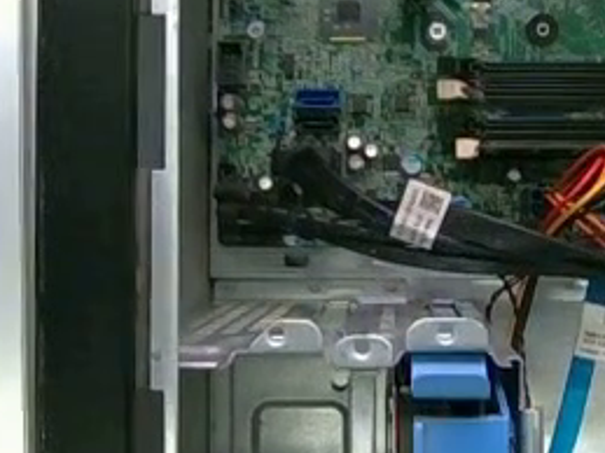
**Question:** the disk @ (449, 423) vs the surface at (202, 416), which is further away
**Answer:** The surface at (202, 416)

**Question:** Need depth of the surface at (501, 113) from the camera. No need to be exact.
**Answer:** 0.32 meters

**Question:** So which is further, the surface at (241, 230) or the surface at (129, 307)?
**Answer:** The surface at (241, 230)

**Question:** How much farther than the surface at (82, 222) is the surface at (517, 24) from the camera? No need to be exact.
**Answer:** 0.14 meters

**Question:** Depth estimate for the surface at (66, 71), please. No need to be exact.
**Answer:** 0.19 meters

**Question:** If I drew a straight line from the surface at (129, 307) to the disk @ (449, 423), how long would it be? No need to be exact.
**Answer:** 0.07 meters

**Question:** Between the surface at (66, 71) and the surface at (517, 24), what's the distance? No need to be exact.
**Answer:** 0.20 meters

